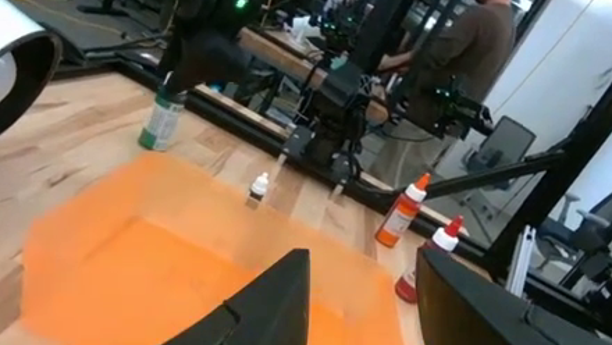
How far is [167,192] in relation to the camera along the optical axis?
16.86 inches

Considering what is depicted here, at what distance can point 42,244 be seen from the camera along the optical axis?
25.6 centimetres

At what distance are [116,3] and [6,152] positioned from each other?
4.68m

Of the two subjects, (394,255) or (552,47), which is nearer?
(394,255)

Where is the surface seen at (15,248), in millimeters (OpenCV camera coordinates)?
(-208, 55, 329)

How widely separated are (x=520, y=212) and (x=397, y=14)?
39.1 centimetres

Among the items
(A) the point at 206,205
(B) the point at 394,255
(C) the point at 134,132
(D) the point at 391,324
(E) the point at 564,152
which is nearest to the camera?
(D) the point at 391,324

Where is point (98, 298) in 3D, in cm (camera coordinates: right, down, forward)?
(-13.8, 8.4, 30.1)

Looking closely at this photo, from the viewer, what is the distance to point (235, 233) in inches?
17.03

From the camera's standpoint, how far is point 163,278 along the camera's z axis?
0.37 meters

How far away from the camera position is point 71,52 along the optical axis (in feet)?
2.17

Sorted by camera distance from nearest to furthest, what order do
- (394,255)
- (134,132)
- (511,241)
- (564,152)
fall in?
(134,132) → (394,255) → (564,152) → (511,241)

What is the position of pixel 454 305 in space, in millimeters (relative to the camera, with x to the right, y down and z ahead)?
(26, 24, 78)

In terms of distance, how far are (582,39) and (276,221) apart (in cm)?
442.2

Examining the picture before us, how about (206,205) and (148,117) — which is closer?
(206,205)

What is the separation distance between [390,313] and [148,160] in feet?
0.81

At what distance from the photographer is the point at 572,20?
3882 mm

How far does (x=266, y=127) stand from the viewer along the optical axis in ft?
2.70

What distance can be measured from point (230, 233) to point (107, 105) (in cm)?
31.3

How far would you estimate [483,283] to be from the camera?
0.08 meters

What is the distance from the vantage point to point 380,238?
0.67 meters

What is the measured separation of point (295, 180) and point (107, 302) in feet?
1.43

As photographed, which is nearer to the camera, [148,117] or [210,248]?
[210,248]
